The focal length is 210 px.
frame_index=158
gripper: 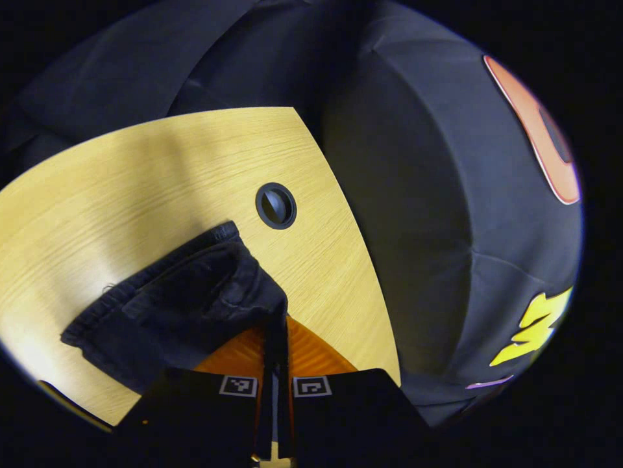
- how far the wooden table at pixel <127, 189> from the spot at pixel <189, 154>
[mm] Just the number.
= 73
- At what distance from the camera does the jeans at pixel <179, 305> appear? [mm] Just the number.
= 122
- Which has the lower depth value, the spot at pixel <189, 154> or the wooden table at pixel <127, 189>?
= wooden table at pixel <127, 189>
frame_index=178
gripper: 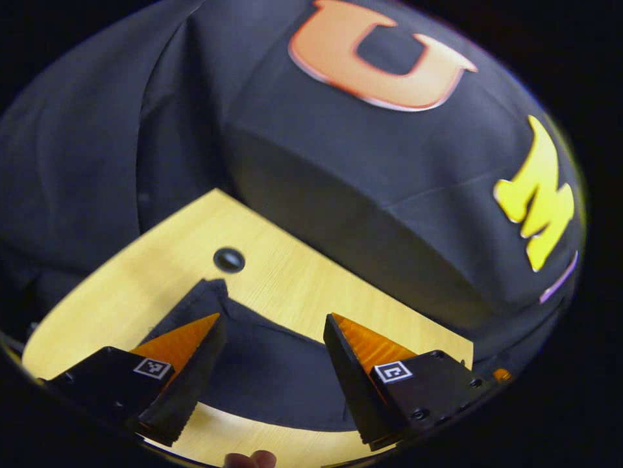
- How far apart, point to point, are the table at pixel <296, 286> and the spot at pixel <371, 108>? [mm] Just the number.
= 363
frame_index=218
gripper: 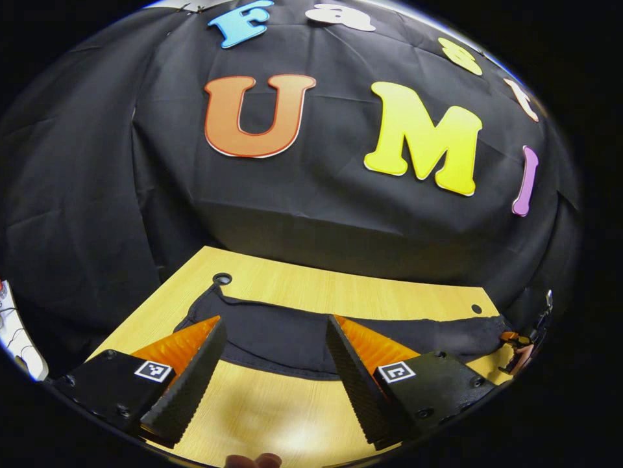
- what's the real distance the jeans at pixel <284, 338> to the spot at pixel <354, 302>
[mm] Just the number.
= 229
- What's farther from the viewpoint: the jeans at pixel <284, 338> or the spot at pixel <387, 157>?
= spot at pixel <387, 157>
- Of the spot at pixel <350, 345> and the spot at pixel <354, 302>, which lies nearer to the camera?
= spot at pixel <350, 345>
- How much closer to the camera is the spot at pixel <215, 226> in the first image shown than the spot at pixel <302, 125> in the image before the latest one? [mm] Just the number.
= 122
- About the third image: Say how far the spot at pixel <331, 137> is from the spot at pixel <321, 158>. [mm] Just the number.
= 64
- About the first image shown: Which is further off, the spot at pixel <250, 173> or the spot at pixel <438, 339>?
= spot at pixel <438, 339>
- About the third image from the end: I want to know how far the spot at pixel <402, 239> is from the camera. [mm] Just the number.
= 318
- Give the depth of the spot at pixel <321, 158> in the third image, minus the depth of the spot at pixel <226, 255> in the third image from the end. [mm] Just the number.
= 328
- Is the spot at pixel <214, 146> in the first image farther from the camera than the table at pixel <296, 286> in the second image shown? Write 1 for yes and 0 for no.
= 0
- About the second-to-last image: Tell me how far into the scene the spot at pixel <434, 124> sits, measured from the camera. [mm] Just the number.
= 240
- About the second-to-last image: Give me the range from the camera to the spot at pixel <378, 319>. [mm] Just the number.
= 403
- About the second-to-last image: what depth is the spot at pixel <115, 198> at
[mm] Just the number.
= 365
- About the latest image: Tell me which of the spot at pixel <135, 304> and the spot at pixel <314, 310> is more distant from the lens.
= spot at pixel <135, 304>
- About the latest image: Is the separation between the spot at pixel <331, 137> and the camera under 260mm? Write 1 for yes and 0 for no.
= 0
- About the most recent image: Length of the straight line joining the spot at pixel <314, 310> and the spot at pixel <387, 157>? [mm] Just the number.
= 455
